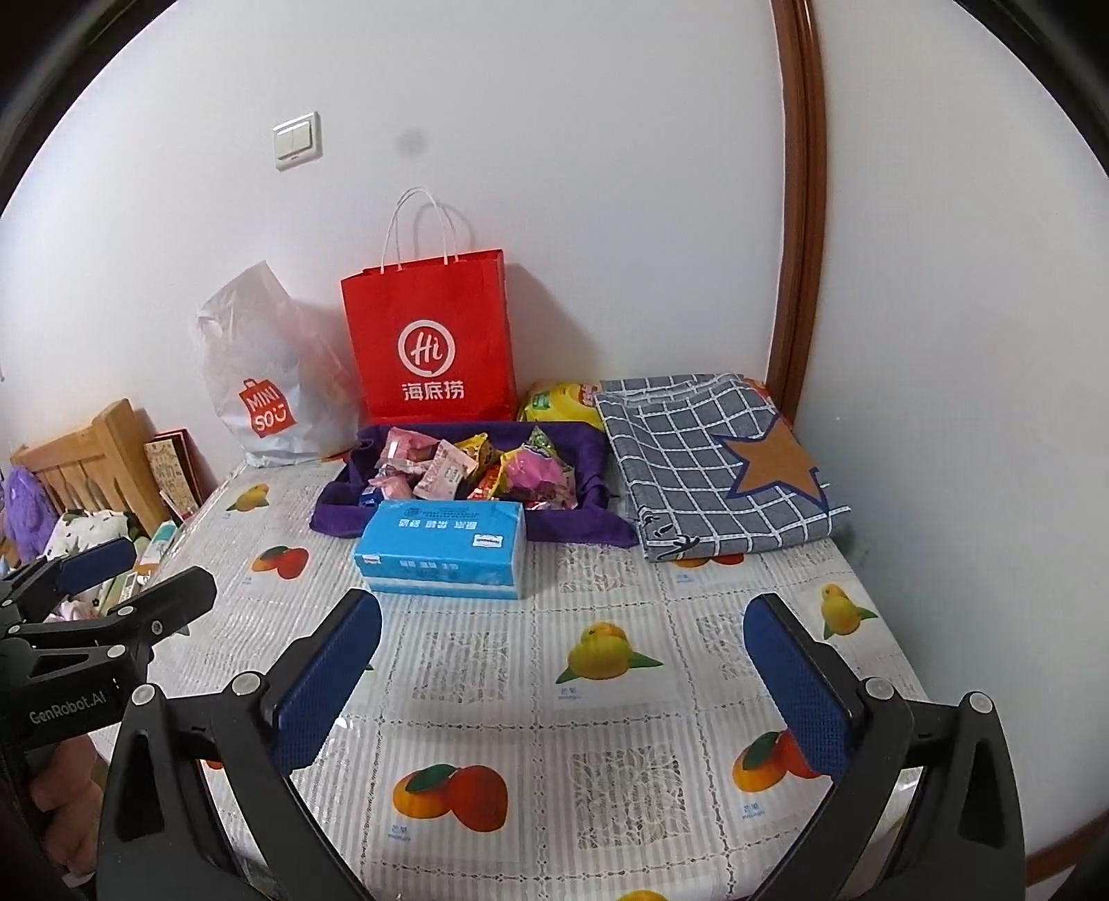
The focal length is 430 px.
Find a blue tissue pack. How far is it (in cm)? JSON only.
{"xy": [456, 549], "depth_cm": 36.7}
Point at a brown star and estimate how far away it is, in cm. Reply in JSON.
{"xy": [771, 458], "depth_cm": 51.5}
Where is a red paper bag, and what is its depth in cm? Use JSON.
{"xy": [429, 324], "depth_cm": 53.7}
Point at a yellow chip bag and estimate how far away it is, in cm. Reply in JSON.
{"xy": [552, 402], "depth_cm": 64.1}
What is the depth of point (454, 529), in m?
0.384
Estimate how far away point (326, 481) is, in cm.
56.2
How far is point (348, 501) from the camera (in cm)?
50.2
